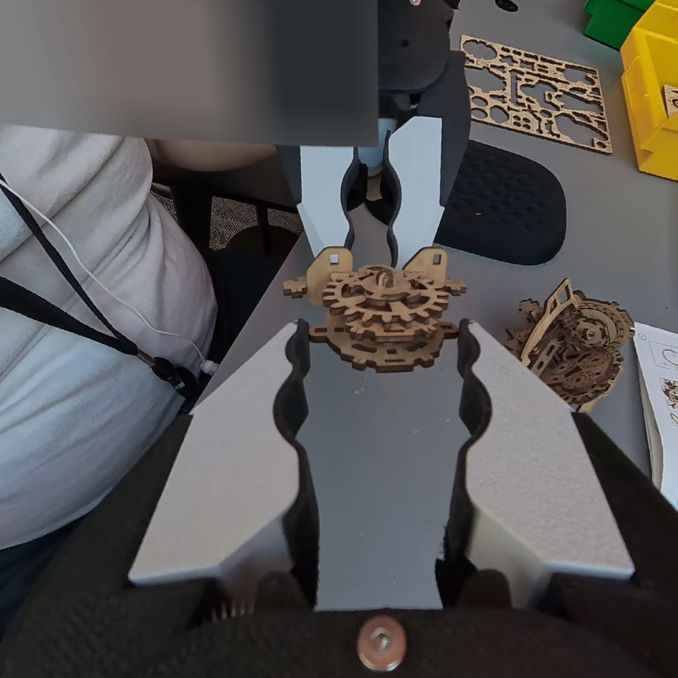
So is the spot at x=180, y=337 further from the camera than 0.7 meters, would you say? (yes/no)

no

